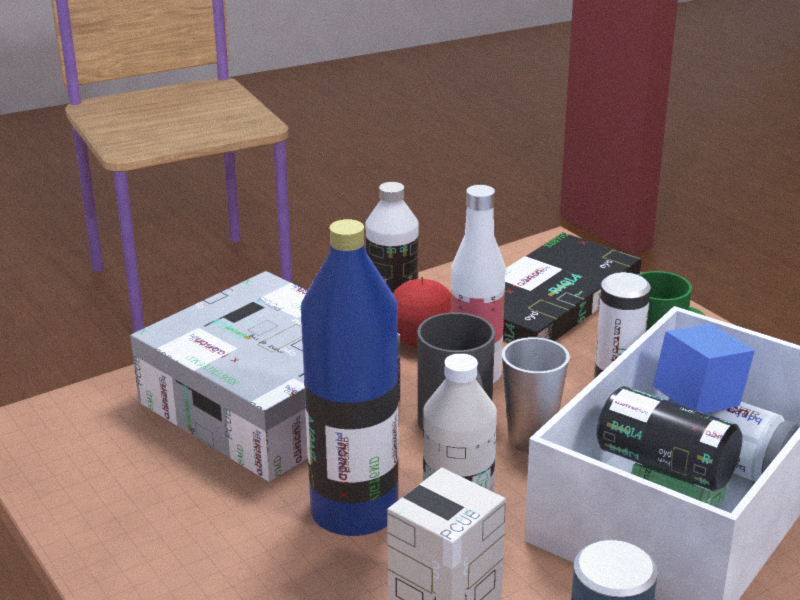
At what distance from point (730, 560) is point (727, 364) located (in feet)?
0.760

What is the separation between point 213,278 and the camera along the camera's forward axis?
334.4 centimetres

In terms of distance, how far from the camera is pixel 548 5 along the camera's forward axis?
202.47 inches

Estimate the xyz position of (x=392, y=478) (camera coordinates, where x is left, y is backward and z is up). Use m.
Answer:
(0.007, -1.248, -0.172)

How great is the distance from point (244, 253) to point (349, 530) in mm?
2269

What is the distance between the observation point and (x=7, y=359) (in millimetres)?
3006

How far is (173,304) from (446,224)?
2.697 ft

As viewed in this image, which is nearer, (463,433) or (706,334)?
(463,433)

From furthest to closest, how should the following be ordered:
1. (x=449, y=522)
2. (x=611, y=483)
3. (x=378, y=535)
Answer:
(x=378, y=535) > (x=611, y=483) > (x=449, y=522)

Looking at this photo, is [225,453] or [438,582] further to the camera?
[225,453]

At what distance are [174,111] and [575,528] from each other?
2.141 m

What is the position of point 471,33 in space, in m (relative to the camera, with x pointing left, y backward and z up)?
(-0.278, -5.041, 1.035)

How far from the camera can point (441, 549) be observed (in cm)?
105.8

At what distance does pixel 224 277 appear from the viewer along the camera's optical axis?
334.8 cm

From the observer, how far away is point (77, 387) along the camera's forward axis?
1.485 meters

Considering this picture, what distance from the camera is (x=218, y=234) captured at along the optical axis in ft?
11.693

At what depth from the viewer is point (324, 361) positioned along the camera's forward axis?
1.164 meters
